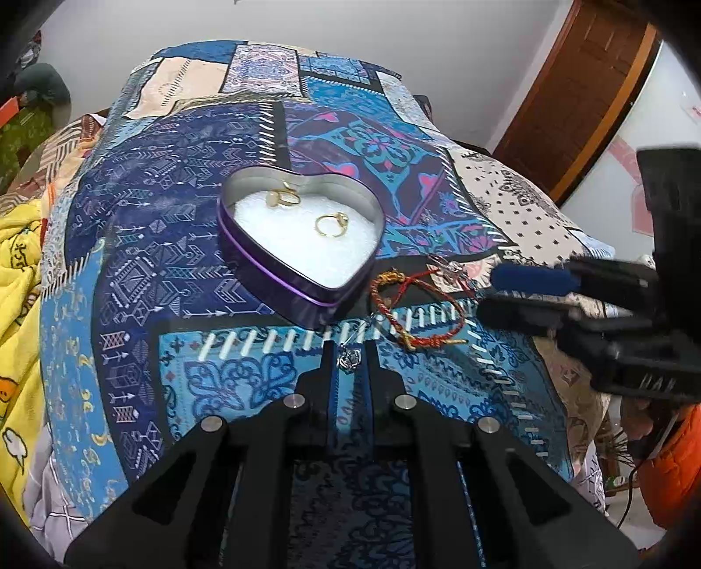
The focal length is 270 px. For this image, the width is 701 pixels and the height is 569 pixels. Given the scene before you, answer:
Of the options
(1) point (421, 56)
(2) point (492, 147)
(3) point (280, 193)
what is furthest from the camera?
(2) point (492, 147)

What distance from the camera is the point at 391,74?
636mm

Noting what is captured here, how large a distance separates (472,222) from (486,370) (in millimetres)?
151

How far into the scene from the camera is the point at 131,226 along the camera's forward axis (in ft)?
0.433

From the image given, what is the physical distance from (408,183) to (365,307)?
15.1 cm

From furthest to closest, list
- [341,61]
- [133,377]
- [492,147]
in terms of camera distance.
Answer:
[492,147] → [341,61] → [133,377]

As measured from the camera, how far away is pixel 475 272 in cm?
21.4

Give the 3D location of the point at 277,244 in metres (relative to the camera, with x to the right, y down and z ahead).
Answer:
(-0.039, -0.020, 0.137)

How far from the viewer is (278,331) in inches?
5.04

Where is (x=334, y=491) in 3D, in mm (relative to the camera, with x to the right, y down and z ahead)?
(-7, 92, 92)

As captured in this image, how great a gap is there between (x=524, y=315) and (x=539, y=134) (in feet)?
6.995

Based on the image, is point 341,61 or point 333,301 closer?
point 333,301

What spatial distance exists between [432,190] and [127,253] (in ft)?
0.889

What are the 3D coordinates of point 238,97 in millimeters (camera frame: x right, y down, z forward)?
(-173, -282, 310)

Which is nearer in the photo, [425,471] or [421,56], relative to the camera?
[425,471]

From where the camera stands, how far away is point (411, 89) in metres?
1.336

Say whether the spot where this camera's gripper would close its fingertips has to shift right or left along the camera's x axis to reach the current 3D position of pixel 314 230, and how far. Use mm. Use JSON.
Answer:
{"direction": "left", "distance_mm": 21}

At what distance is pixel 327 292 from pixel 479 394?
11.2 cm

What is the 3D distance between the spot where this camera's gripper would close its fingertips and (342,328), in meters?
0.018

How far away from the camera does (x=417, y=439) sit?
0.204 ft

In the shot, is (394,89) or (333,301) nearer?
(333,301)

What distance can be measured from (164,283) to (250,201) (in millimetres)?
70

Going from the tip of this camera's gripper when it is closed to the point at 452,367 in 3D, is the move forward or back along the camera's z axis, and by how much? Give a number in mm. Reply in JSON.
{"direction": "forward", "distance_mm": 20}

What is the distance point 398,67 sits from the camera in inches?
46.62

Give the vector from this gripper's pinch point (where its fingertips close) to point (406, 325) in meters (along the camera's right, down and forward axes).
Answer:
(0.032, -0.009, 0.025)

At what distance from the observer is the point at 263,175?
155 millimetres

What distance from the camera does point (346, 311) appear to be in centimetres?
15.2
